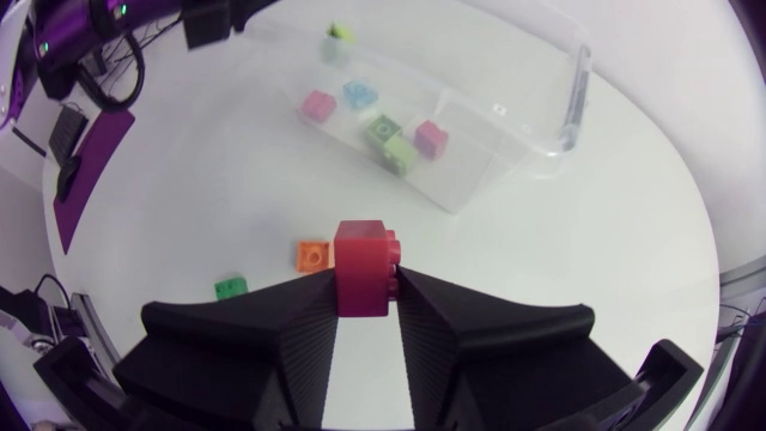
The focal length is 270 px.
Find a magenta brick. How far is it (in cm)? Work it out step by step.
Location: (432, 137)
Edges: (415, 129), (443, 150)
Size in the image = sqrt((443 - 415)^2 + (150 - 129)^2) = 35 px
Real size: about 2.4 cm
Distance from the camera = focal length * real size / size in the image = 270 * 2.4 / 35 = 18.5 cm
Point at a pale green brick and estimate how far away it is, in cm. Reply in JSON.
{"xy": [401, 152], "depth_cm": 23.5}
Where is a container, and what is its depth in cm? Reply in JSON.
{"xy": [516, 146], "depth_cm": 11.0}
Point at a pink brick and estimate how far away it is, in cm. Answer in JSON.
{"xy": [318, 104], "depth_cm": 25.4}
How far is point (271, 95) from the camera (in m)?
0.355
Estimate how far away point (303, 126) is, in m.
0.329
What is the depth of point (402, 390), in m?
0.217
